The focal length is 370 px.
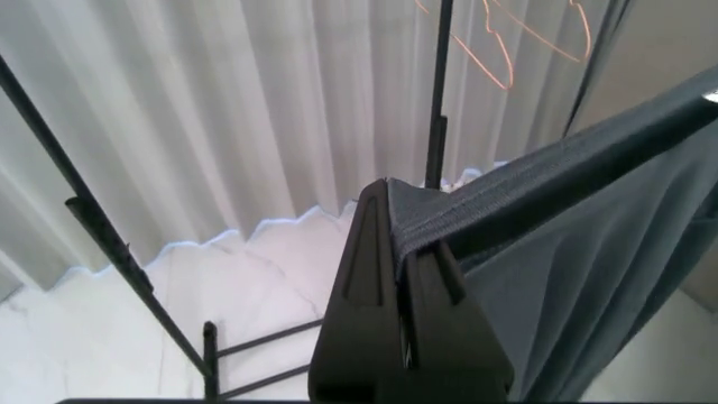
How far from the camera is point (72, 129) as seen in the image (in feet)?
3.766

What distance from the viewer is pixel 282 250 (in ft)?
5.029

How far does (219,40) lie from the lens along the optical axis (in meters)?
1.146

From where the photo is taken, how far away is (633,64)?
1307 mm

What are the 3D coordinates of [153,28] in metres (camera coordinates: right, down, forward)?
(-0.600, -0.515, 1.058)

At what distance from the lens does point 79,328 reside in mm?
1288

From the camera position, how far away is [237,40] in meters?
1.155

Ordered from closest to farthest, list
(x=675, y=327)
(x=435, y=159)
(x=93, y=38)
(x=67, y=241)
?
(x=435, y=159) → (x=93, y=38) → (x=675, y=327) → (x=67, y=241)

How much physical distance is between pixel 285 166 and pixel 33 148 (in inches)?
32.18

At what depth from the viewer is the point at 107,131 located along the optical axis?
120.7 cm

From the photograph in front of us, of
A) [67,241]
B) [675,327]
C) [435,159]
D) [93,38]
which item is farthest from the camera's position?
[67,241]

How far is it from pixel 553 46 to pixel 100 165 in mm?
1809

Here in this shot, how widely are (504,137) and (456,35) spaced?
0.627m

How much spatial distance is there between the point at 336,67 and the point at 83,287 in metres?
1.302

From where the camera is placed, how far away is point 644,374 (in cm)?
108.0

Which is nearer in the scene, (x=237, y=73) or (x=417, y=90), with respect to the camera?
(x=237, y=73)

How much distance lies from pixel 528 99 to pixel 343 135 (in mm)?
887

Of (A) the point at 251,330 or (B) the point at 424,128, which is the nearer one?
(A) the point at 251,330

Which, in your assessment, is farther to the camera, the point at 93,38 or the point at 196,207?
the point at 196,207

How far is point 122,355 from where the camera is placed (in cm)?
120.8

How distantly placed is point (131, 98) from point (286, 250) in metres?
0.781

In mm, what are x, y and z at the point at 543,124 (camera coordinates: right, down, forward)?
(930, -401, 1817)

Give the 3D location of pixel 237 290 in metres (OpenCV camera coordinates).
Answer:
(-0.460, 0.330, 1.392)
